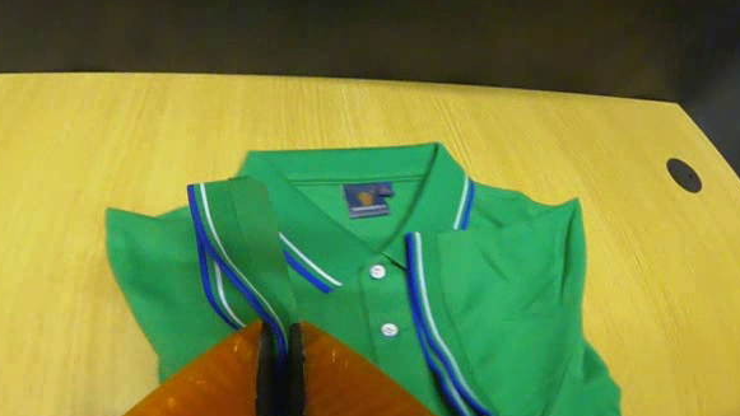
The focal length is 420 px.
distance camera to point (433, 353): 8.3 inches
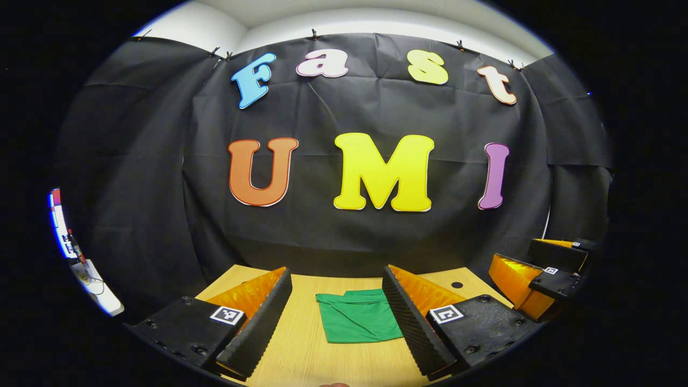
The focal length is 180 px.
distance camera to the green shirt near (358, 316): 16.8 inches
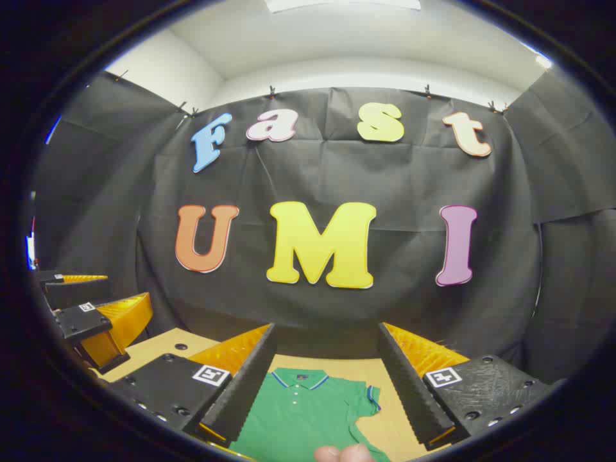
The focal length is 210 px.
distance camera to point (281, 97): 32.9 inches
